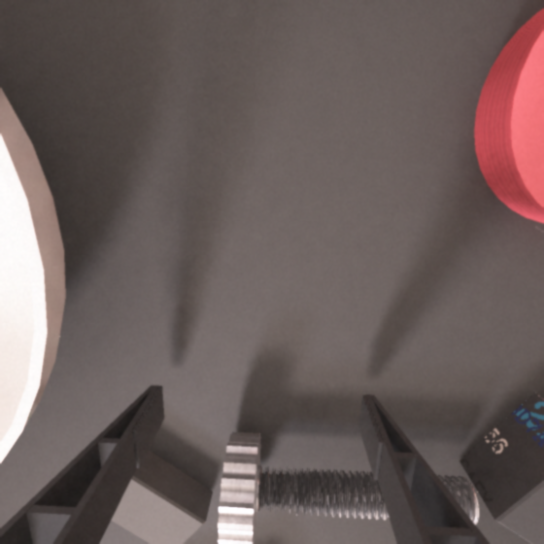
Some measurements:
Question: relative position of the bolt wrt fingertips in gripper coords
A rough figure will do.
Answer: 16 mm to the right; 28 mm down; 11 mm back

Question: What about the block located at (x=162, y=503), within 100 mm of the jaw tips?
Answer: yes

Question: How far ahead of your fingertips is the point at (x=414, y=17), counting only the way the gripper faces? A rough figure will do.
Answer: 12 mm

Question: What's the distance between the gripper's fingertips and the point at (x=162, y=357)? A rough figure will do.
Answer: 45 mm

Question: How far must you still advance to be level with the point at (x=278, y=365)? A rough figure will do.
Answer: 13 mm

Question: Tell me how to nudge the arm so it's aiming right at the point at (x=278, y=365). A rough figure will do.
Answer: 6 mm to the right; 10 mm up

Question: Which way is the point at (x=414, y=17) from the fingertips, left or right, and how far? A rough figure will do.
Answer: 47 mm to the right

